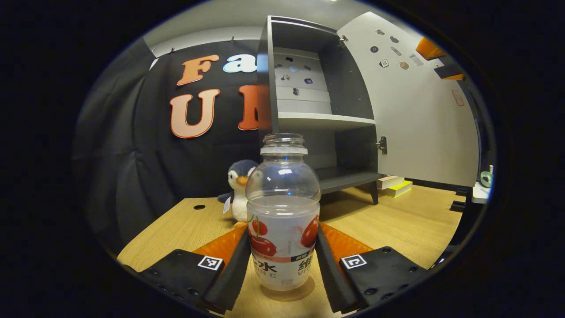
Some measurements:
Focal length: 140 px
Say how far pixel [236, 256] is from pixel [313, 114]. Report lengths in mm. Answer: 328 mm
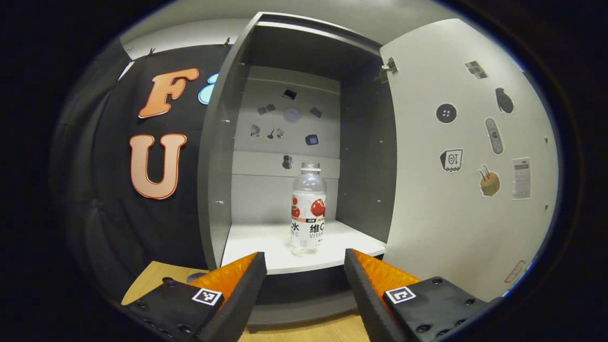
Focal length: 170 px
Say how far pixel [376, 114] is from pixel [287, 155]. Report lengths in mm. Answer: 303 mm
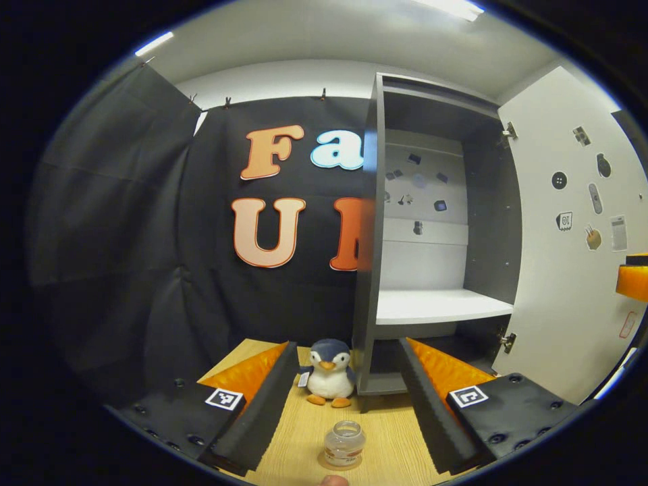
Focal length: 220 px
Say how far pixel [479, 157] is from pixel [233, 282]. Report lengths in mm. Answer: 1081 mm
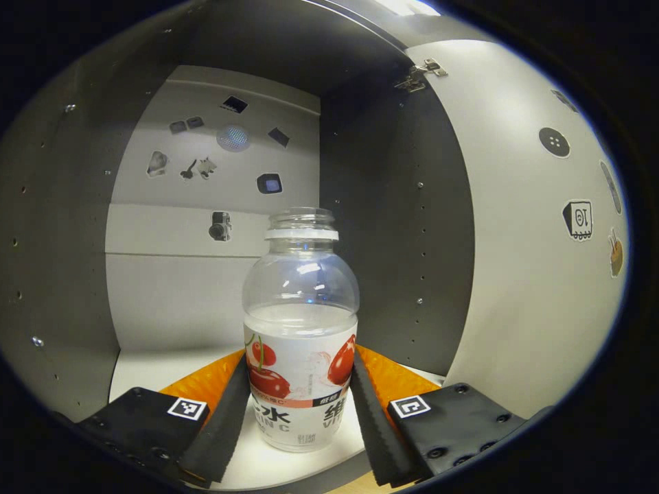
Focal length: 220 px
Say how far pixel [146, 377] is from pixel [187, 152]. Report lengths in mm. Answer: 366 mm
